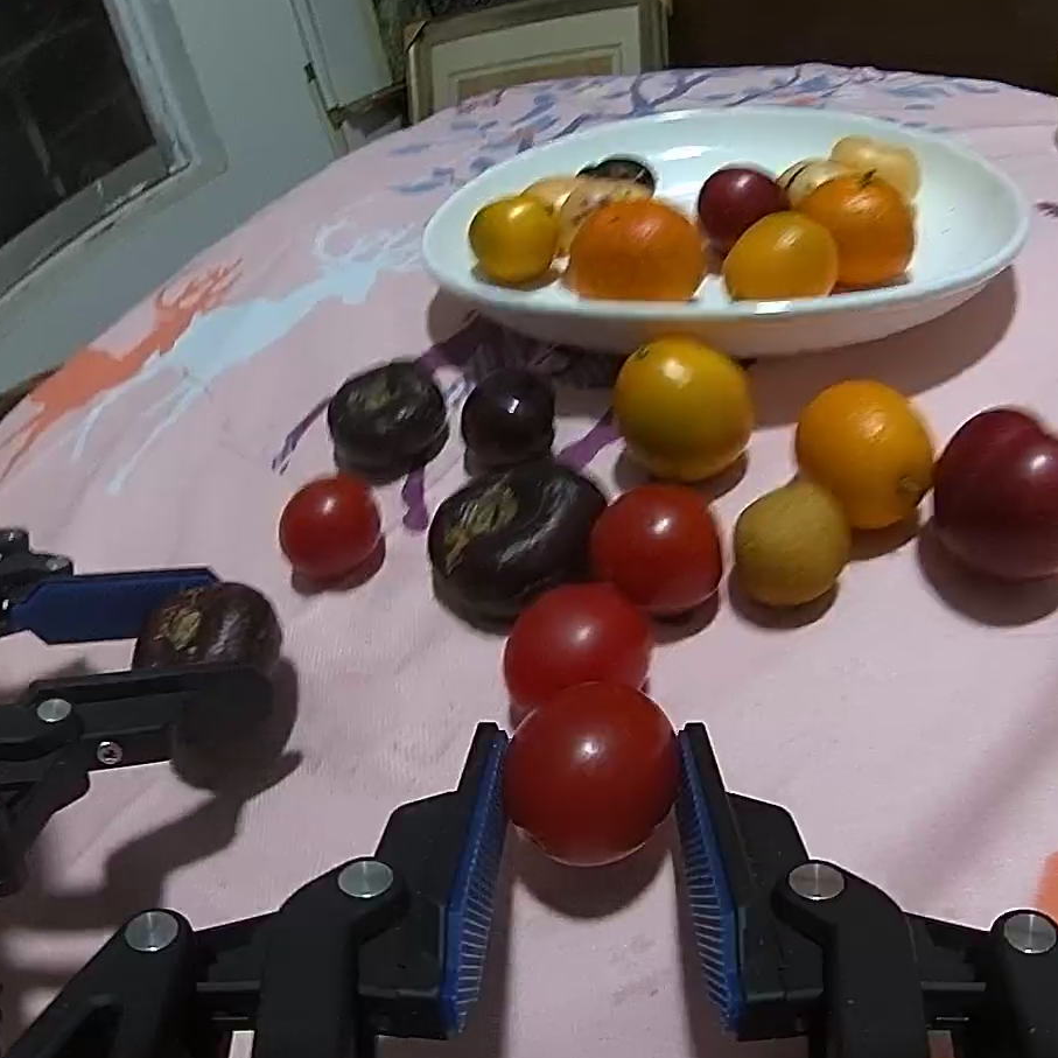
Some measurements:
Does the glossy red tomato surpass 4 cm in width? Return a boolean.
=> false
